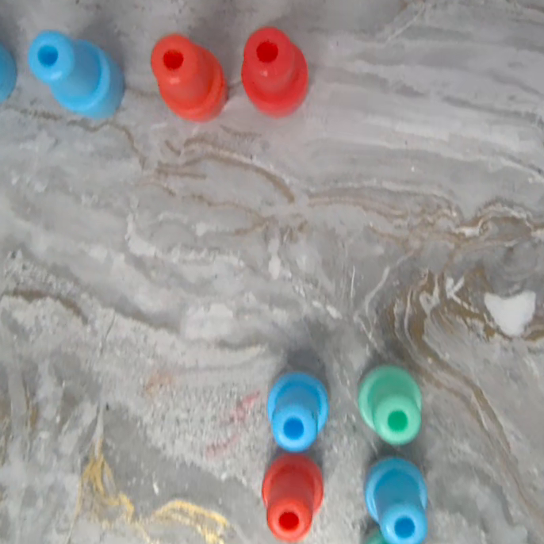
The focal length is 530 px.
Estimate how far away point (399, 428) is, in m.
0.20
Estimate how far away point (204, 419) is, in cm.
23.6
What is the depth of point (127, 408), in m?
0.24
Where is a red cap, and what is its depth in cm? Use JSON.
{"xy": [273, 59], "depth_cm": 19.4}
